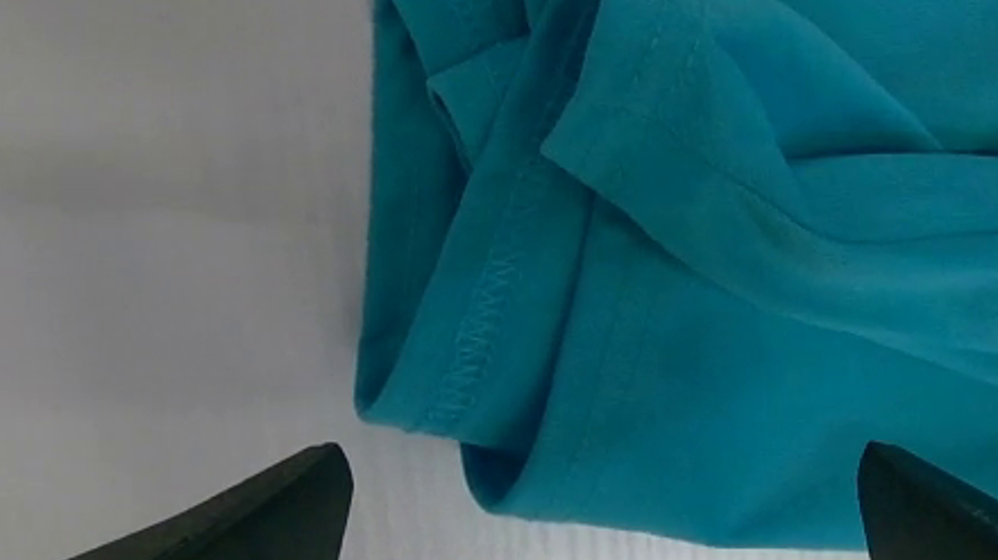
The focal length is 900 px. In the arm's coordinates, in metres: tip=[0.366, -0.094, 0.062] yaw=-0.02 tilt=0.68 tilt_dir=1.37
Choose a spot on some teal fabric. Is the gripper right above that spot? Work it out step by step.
Teal fabric: at (810, 132)
Going straight down, the gripper lands at: (549, 418)
Offset right in the image ≈ 0.050 m
Offset up in the image ≈ 0.057 m
Image right, in the arm's axes = (cos(yaw), sin(yaw)) = (cos(-0.02), sin(-0.02)) = (1.000, -0.020)
Image up, in the arm's axes = (-sin(yaw), cos(yaw)) = (0.020, 1.000)
Move = offset right × image right + offset up × image up = 0.050 × (1.000, -0.020) + 0.057 × (0.020, 1.000) = (0.051, 0.056) m
Target = tip + move = (0.366, -0.094) + (0.051, 0.056) = (0.417, -0.038) m
Distance to move = √(0.051² + 0.056²) = 0.076 m
Lined up (within 0.02 m)? 0.076 ≥ 0.02, so no
